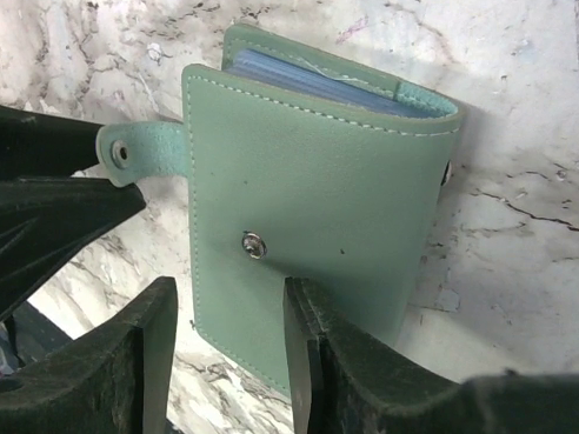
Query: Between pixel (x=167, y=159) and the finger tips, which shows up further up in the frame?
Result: pixel (x=167, y=159)
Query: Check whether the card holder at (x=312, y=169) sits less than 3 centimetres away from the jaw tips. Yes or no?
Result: no
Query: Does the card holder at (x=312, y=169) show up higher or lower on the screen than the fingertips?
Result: higher
